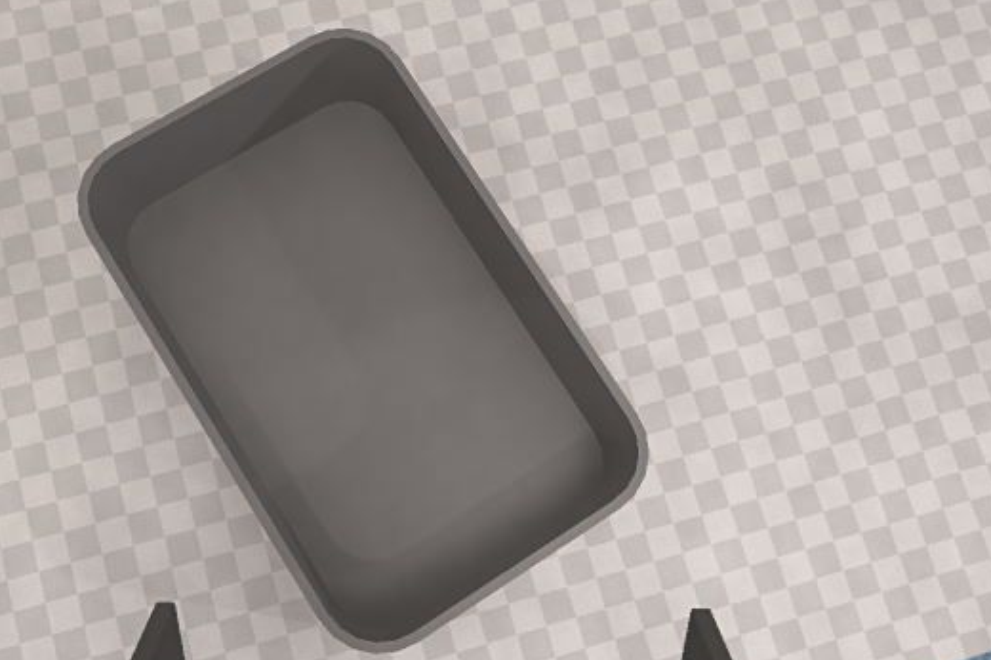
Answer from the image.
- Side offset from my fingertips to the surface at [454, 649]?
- Looks like 0.4 inches right.
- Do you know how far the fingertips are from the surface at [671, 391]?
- 11.2 inches, roughly.
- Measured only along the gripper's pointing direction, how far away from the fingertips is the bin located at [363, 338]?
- 10.0 inches in the pointing direction.
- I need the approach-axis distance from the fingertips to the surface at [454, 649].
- Around 6.9 inches to go.
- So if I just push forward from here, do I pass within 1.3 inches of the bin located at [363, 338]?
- nope
